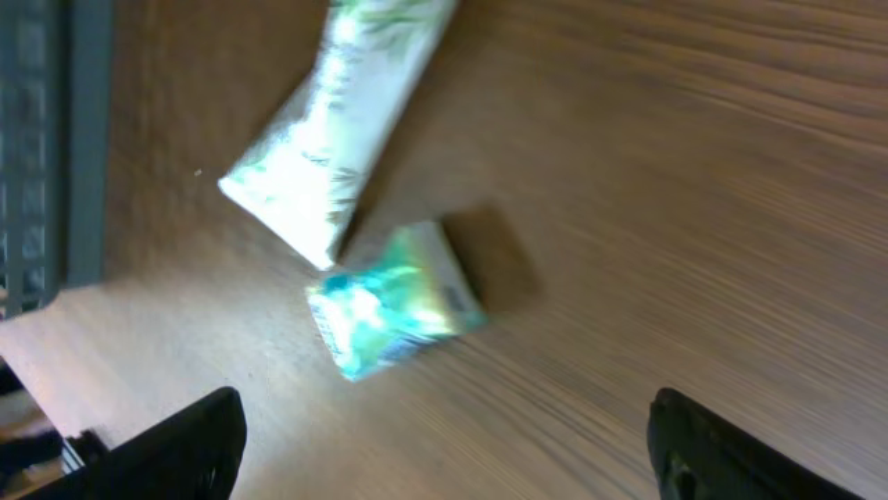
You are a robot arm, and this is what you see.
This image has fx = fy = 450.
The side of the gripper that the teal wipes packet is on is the left.
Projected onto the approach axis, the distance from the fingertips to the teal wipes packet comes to 9 cm.
